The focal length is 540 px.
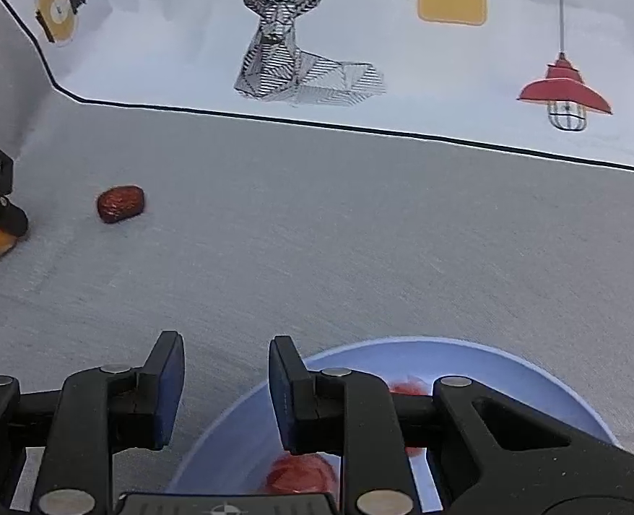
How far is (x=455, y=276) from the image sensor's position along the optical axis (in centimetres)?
29.9

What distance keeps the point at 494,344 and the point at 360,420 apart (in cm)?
20.3

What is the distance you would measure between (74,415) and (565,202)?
33.4cm

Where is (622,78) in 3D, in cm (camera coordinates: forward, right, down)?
(38.5, 26.3, -14.1)

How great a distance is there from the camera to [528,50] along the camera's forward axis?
403 millimetres

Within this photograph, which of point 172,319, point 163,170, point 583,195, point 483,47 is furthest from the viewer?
point 483,47

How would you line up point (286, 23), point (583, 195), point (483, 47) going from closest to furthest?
point (583, 195)
point (483, 47)
point (286, 23)

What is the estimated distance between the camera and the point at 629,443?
22.2 centimetres

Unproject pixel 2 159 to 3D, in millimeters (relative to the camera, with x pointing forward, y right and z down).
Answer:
(248, -165, -51)

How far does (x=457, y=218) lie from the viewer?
0.328 meters

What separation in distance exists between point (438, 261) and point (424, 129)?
0.126 m

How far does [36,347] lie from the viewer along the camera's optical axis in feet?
0.876

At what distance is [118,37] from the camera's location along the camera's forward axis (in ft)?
1.544

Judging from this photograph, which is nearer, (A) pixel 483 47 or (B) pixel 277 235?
(B) pixel 277 235

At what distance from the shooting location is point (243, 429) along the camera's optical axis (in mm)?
222

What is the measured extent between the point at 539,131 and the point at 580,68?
0.080 meters

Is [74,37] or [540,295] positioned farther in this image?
[74,37]

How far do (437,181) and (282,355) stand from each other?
250mm

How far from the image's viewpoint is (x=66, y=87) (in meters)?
0.426

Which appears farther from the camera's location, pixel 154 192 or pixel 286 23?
pixel 286 23

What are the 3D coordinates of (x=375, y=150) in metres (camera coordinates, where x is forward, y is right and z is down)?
(0.376, 0.042, -0.074)

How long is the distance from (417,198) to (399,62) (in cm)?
14.7

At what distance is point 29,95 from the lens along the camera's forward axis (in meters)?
0.387
